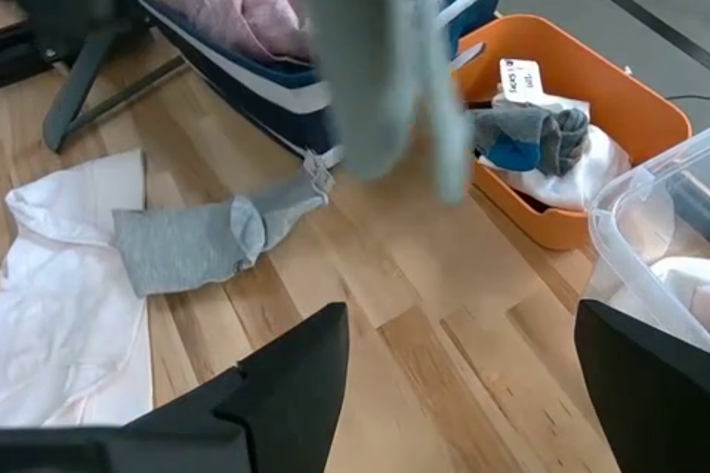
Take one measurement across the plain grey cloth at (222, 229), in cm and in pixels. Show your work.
Actual size ≈ 17.9 cm
Opposite edges: (122, 261), (327, 197)
Size in the image = √((327 − 122)² + (261 − 197)²) = 215 px
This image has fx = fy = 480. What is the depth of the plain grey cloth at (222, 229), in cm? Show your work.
Depth = focal length × actual size ÷ size in the image = 480 × 17.9 ÷ 215 = 40.0 cm
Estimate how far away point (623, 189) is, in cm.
25.6
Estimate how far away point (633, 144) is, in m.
0.416
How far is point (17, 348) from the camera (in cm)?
36.9
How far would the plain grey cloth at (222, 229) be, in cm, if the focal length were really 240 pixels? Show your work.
Depth = focal length × actual size ÷ size in the image = 240 × 17.9 ÷ 215 = 20.0 cm
